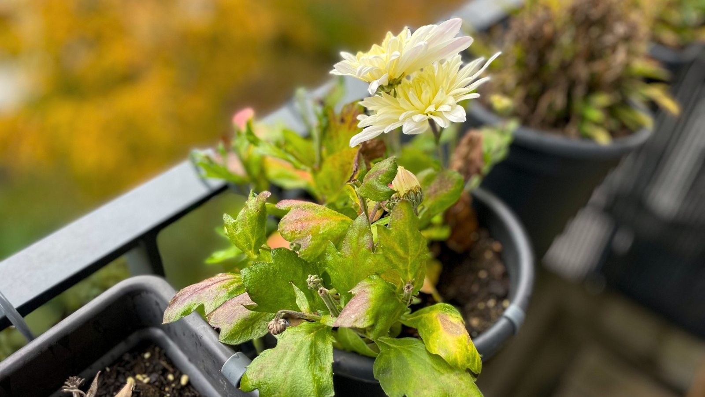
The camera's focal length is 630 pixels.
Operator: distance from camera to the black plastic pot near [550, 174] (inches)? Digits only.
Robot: 22.7
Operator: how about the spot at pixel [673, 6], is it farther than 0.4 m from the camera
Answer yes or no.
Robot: yes
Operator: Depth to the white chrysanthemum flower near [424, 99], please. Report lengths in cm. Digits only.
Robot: 31.0
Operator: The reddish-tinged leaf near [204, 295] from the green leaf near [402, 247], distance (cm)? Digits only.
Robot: 10.1
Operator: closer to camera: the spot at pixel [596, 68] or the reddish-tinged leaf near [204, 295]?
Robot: reddish-tinged leaf near [204, 295]
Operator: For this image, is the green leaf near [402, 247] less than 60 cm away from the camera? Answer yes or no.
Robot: yes
